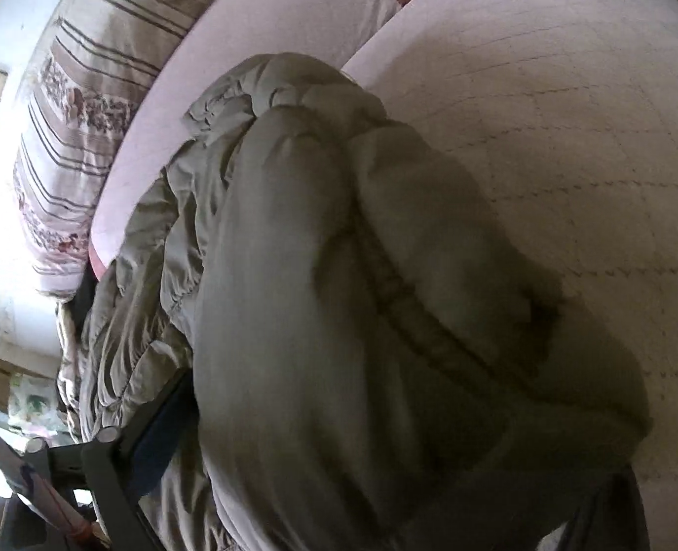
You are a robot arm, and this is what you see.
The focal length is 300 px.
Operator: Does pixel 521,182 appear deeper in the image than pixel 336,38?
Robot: no
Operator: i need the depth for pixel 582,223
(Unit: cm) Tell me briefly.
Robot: In this image, the depth of pixel 582,223 is roughly 8.8 centimetres.
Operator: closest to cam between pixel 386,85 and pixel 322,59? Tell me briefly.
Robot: Depth-wise, of pixel 386,85 and pixel 322,59, the nearer is pixel 386,85.
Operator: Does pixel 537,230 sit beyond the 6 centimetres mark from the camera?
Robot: yes
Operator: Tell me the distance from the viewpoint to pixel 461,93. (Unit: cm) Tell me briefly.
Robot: The distance from the camera to pixel 461,93 is 15.7 centimetres.
